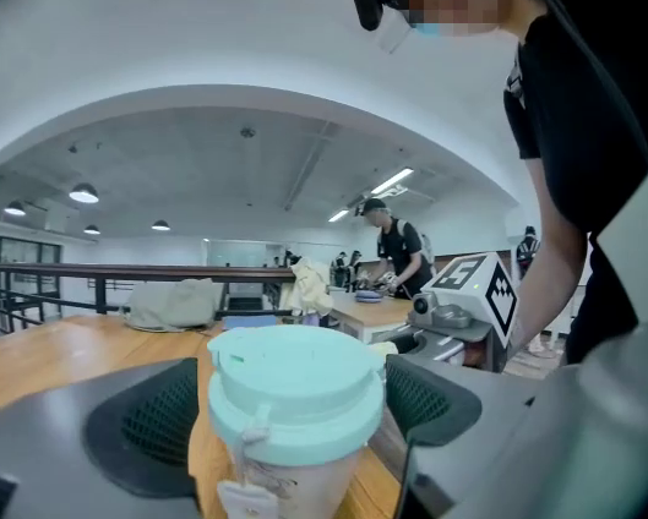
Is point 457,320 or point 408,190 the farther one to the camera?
point 408,190

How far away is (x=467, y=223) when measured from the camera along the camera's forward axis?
11.231 feet

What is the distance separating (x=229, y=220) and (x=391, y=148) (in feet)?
14.814

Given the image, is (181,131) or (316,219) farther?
(316,219)

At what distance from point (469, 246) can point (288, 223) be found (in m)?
4.732

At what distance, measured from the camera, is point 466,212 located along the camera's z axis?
11.327ft

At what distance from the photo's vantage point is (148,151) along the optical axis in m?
2.463

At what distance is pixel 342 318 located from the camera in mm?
1070

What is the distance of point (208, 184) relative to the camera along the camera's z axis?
4.100m

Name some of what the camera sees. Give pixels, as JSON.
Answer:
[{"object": "paper takeaway cup", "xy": [295, 444]}]

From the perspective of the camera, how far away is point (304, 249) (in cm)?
572.9

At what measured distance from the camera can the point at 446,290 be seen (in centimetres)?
16.9

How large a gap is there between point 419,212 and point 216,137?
196.91 inches

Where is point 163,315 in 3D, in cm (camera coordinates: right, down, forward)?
(-55.5, 19.2, 48.7)

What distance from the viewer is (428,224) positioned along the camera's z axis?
448.8 centimetres

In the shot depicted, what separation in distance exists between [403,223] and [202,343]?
1.553m

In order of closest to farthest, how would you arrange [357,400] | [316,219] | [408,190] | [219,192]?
[357,400], [408,190], [219,192], [316,219]

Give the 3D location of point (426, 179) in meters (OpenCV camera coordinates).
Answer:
(2.304, -1.782, 3.749)
